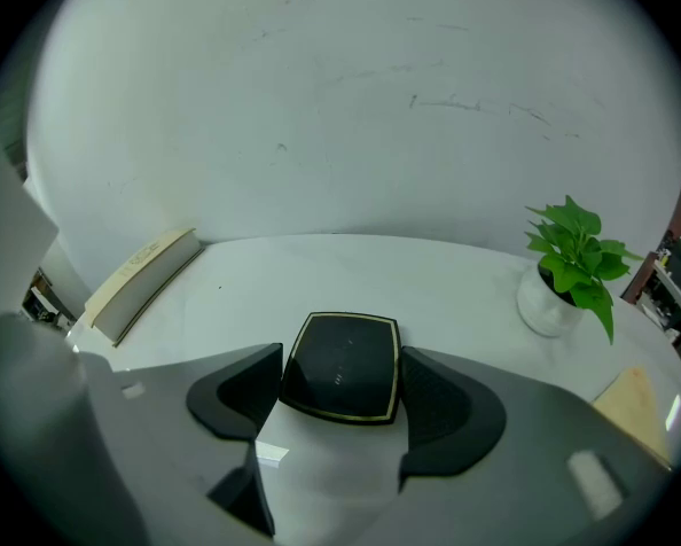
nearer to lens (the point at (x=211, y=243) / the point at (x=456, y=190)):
point at (x=456, y=190)
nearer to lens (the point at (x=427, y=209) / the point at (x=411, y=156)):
point at (x=411, y=156)
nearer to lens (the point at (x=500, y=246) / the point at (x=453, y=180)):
point at (x=453, y=180)
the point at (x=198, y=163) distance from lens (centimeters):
19.1
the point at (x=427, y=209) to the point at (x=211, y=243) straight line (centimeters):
37.5
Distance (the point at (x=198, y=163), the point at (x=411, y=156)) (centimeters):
30.1
